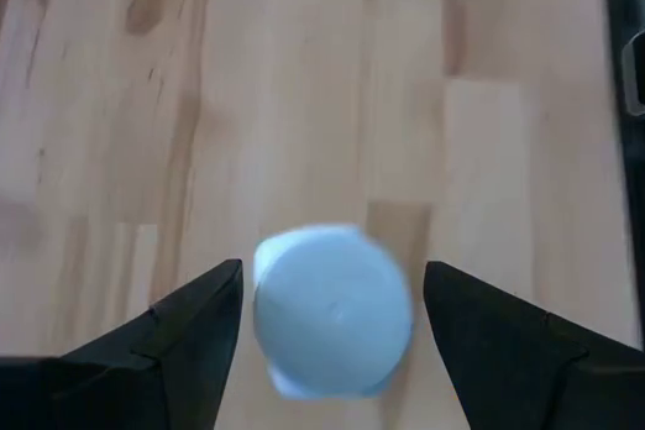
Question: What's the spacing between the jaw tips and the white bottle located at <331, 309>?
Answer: 1.6 cm

